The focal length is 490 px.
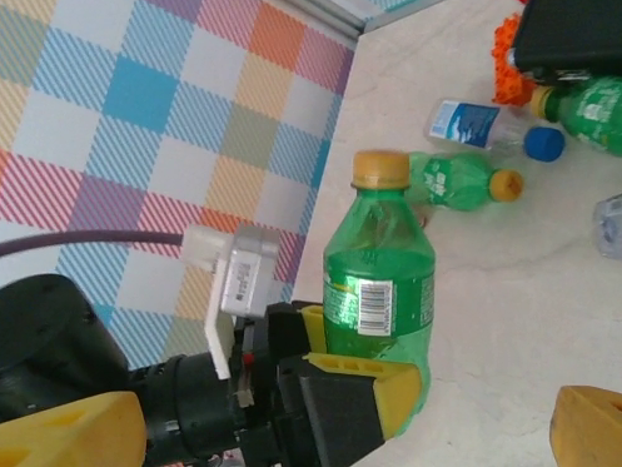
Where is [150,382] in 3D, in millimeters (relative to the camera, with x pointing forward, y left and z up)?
(271, 86, -81)

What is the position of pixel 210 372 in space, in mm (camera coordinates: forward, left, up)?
(269, 54, -75)

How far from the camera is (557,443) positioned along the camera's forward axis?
9.0cm

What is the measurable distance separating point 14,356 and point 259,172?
634mm

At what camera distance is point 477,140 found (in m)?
0.468

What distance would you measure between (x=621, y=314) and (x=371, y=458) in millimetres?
325

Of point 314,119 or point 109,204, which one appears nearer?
point 109,204

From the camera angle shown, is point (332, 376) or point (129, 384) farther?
point (129, 384)

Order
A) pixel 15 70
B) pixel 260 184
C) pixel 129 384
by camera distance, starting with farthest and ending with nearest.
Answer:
pixel 260 184 > pixel 15 70 > pixel 129 384

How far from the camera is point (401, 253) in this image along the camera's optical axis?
0.246m

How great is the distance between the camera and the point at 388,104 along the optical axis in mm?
705

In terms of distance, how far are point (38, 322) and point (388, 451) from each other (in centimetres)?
43.2

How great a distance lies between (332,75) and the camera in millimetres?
876

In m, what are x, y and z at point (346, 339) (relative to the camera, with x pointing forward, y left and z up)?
(0.262, -0.019, -0.057)

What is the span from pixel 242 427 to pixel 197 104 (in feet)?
2.005

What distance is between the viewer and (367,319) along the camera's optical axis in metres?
0.252

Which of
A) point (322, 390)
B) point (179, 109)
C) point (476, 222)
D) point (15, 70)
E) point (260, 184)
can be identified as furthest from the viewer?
point (260, 184)

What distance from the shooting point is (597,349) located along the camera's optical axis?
0.378 meters

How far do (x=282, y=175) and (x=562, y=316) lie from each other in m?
0.535

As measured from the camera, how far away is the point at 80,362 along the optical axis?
22.4 cm

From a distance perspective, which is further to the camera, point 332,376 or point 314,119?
point 314,119

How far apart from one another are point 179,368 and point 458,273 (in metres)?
0.336

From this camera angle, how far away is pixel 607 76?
37.2 cm
